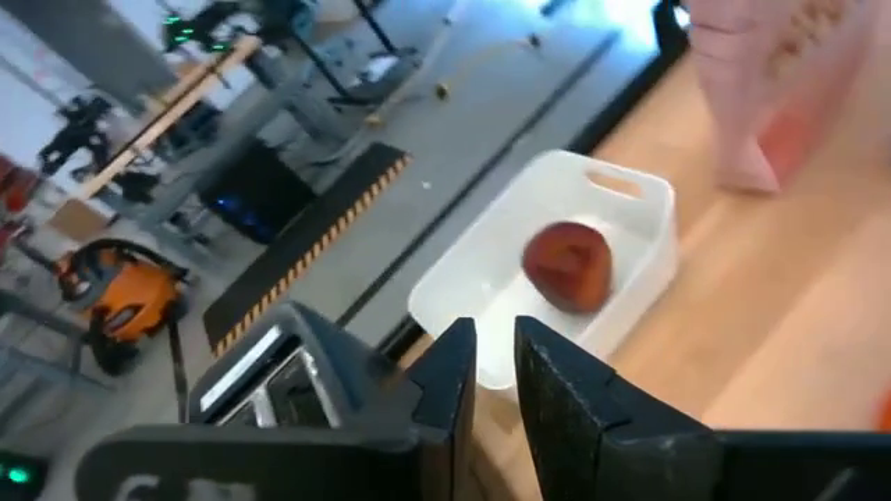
- In a straight line, how far is the white tub @ (634, 230) from the fingertips (cm)?
= 32.3
